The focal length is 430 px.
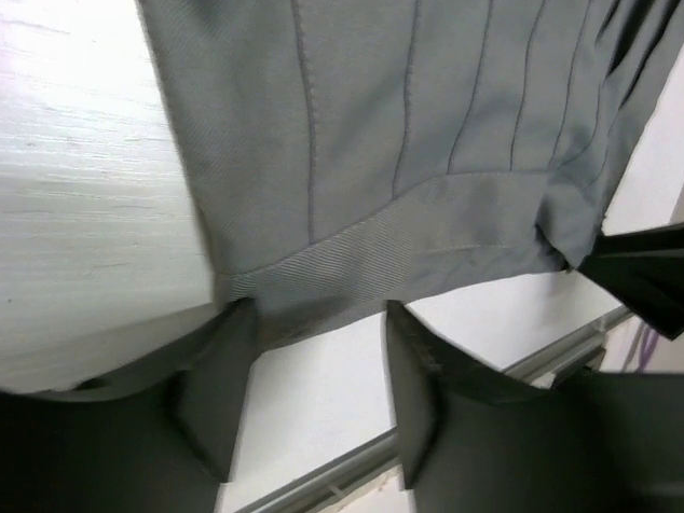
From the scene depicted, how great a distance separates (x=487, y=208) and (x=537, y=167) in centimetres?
5.2

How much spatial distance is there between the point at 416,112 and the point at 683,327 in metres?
0.276

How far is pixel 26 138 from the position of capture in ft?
0.313

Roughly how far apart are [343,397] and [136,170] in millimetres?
148

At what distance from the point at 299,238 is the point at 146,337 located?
0.061 m

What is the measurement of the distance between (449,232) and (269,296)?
0.103 metres

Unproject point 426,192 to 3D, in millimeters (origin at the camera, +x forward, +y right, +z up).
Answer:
(195, 39, 29)

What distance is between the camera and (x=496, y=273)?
10.95 inches

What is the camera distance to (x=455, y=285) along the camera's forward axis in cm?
24.9

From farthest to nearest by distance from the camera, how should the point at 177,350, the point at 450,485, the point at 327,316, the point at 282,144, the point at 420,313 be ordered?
the point at 420,313 > the point at 327,316 > the point at 282,144 > the point at 177,350 > the point at 450,485

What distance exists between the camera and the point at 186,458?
79mm

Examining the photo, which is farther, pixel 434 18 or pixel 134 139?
pixel 434 18

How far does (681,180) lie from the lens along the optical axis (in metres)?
0.590

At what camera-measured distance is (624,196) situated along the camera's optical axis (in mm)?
430

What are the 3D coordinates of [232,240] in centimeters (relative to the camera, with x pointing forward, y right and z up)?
(13.9, -3.6, 0.5)

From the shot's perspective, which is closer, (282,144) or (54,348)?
(54,348)

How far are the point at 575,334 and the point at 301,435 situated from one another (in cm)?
40.0

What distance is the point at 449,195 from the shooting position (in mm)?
205

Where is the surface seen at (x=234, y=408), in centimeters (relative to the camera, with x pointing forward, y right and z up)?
(11.4, -2.9, -4.1)

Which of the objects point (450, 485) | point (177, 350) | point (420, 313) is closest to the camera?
point (450, 485)

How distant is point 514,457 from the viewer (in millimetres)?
47

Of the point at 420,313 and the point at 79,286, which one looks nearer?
the point at 79,286

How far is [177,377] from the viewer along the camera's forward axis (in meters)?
0.078
